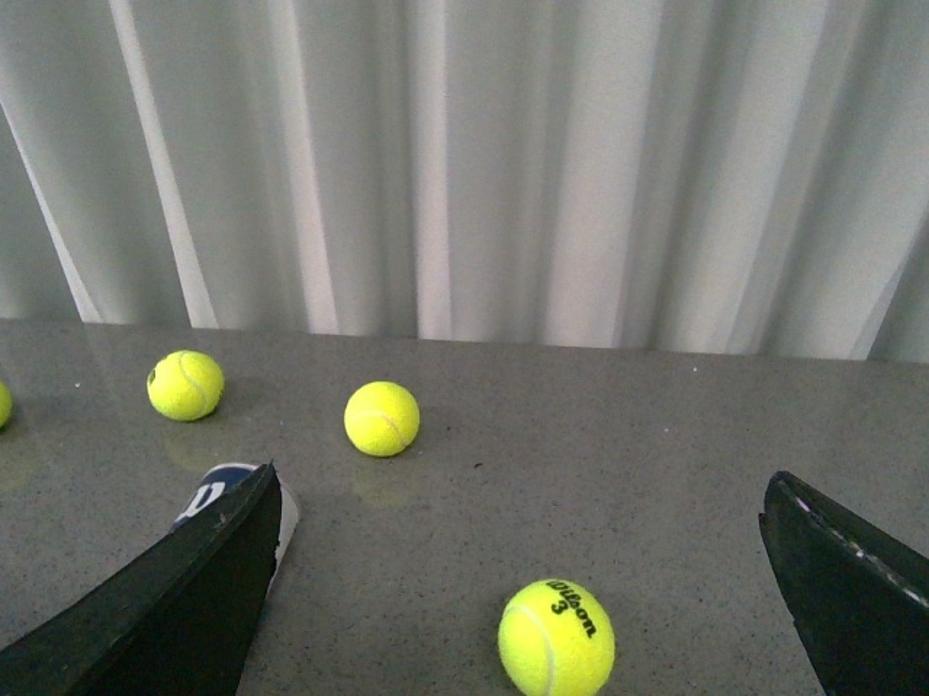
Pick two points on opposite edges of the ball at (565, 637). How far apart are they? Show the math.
True size ~ 6.7 cm
Endpoints: (498, 637), (614, 637)
Size in pixels = 614 - 498 = 116 px
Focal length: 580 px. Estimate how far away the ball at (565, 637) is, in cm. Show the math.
Depth = focal length * true size / size in pixels = 580 * 6.7 / 116 = 33.5 cm
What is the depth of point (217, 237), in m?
0.691
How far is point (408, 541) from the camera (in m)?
0.450
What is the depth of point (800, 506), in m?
0.089
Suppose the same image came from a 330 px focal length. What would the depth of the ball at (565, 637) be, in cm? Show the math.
Depth = focal length * true size / size in pixels = 330 * 6.7 / 116 = 19.1 cm
